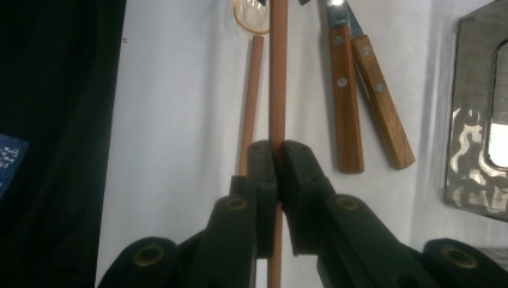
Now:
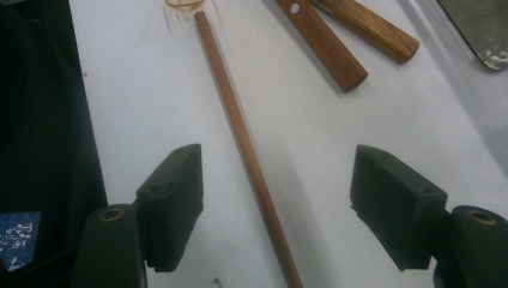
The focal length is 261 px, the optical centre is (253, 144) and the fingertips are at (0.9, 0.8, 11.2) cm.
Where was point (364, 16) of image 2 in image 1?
[390, 118]
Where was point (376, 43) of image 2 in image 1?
[385, 144]
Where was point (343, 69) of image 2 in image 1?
[348, 155]
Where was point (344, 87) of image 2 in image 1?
[341, 168]
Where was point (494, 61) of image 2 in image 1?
[452, 200]
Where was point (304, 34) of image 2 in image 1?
[337, 108]
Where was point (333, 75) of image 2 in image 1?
[339, 154]
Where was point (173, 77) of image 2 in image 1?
[207, 86]
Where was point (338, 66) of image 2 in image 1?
[346, 151]
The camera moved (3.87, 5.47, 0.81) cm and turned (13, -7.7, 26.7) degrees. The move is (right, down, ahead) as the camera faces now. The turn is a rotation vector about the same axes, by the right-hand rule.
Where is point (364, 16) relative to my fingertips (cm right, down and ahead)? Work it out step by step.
Match in image 1: (390, 118)
Lens distortion: small
Without the rotation = (390, 118) rotated by (-13, 7.7, -26.7) degrees = (418, 105)
Disparity in y = 105 - 16 = 89 px
Pixels from centre = 105 - 144 = -39 px
Depth = (focal length × move down - pixels from centre × move ahead) / disparity = (261 × 5.47 - (-39) × 0.81) / 89 = (1427.67 - (-31.59)) / 89 = 1459.26 / 89 = 16.4 cm
Right of the camera ≈ 7.1 cm
Down from the camera ≈ -8.2 cm
Offset = (right, down, depth) - fingertips = (7.1, -8.2, 16.4) - (0.9, 0.8, 11.2) = (6.2, -9.0, 5.2) cm
Between the fingers? no
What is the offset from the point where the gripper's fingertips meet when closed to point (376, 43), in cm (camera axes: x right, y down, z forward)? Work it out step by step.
Match in image 1: (385, 144)
Lens distortion: small
Without the rotation = (385, 144) rotated by (-13, 7.7, -26.7) degrees = (430, 131)
Disparity in y = 131 - 43 = 88 px
Pixels from centre = 131 - 144 = -13 px
Depth = (focal length × move down - pixels from centre × move ahead) / disparity = (261 × 5.47 - (-13) × 0.81) / 88 = (1427.67 - (-10.53)) / 88 = 1438.2 / 88 = 16.3 cm
Right of the camera = (x - centre x) × depth / focal length = (376 - 253) × 16.3 / 261 = 7.7 cm
Down from the camera = (y - centre y) × depth / focal length = (43 - 144) × 16.3 / 261 = -6.3 cm
Offset = (right, down, depth) - fingertips = (7.7, -6.3, 16.3) - (0.9, 0.8, 11.2) = (6.8, -7.1, 5.1) cm
Between the fingers? no
